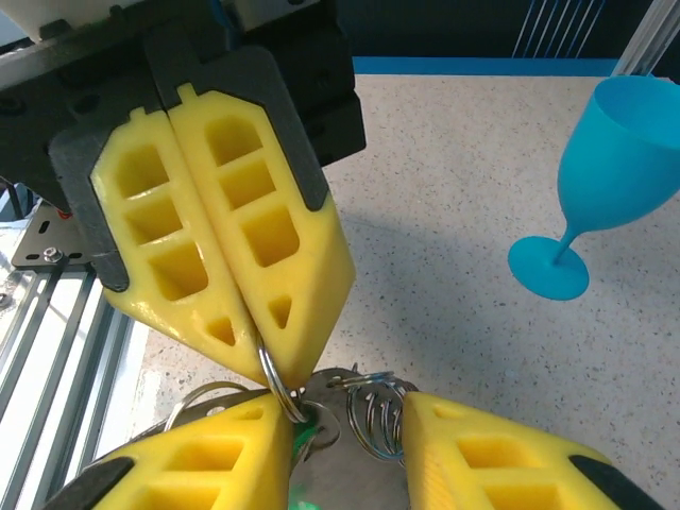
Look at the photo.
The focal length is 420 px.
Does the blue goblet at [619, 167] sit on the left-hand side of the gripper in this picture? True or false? False.
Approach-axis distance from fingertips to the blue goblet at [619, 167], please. The approach depth from the fingertips to the blue goblet at [619, 167] is about 7.5 in.
